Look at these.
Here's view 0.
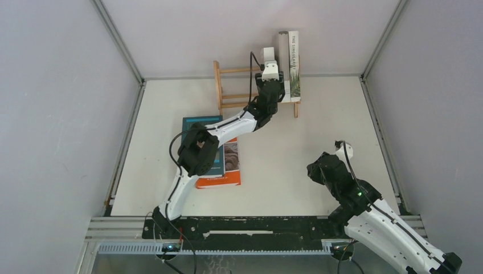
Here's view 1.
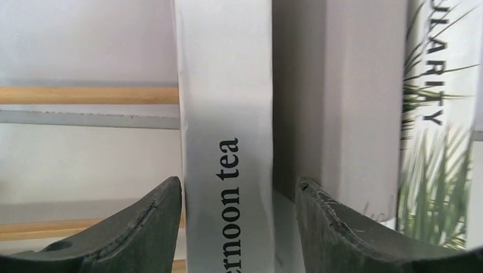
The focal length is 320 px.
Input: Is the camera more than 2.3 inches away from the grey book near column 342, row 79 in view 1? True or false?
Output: True
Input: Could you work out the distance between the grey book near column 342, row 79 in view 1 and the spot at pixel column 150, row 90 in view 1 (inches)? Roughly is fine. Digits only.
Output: 8
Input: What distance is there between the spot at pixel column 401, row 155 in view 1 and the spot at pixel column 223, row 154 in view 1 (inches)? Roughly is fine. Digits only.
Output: 3
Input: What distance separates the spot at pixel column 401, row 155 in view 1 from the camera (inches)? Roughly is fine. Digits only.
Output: 6
